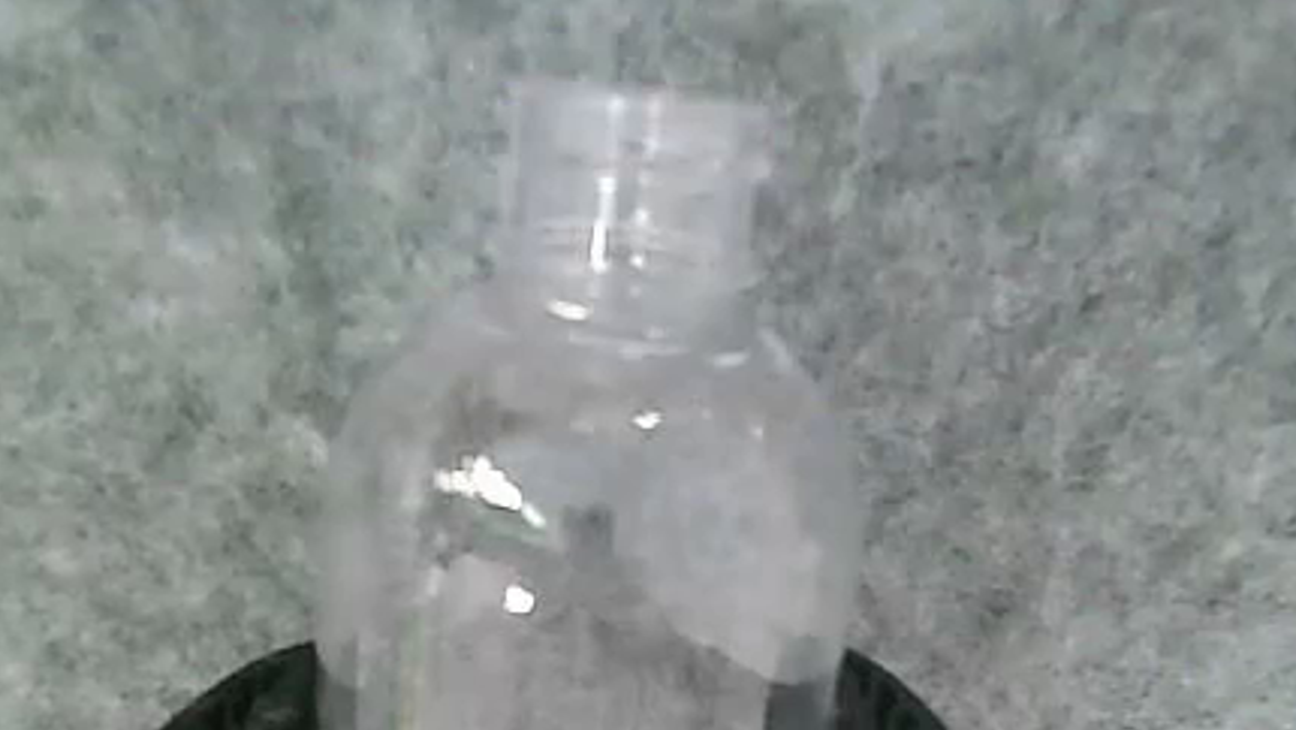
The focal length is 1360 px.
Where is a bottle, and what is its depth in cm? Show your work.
Position in the image: (595, 520)
Edge pixels: (317, 627), (834, 669)
Size in the image = sqrt((834 - 317)**2 + (669 - 627)**2) = 519 px
True size ~ 4.7 cm
Depth = focal length * true size / size in the image = 1360 * 4.7 / 519 = 12.3 cm
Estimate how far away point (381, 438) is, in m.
0.118
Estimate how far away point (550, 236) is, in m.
0.112
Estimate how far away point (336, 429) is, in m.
0.121
